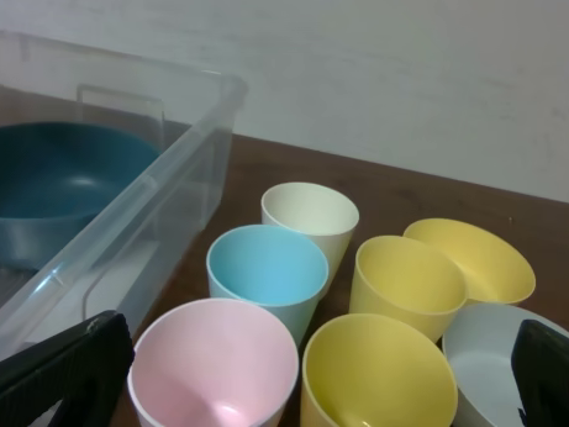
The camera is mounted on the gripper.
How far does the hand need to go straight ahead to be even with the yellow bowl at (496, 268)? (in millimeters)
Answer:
261 mm
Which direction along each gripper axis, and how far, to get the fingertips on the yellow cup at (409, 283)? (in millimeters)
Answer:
71 mm right / 115 mm down / 186 mm forward
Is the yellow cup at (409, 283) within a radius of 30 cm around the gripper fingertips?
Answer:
yes
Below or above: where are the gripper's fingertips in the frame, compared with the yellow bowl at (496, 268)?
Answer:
below
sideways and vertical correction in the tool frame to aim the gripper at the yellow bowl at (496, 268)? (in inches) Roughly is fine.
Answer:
7 in right / 6 in down
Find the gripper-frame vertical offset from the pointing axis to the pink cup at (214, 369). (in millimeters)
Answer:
116 mm down
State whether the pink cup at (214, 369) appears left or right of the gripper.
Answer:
left
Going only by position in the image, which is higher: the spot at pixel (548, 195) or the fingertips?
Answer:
the spot at pixel (548, 195)
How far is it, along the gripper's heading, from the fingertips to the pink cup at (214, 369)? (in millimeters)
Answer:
102 mm
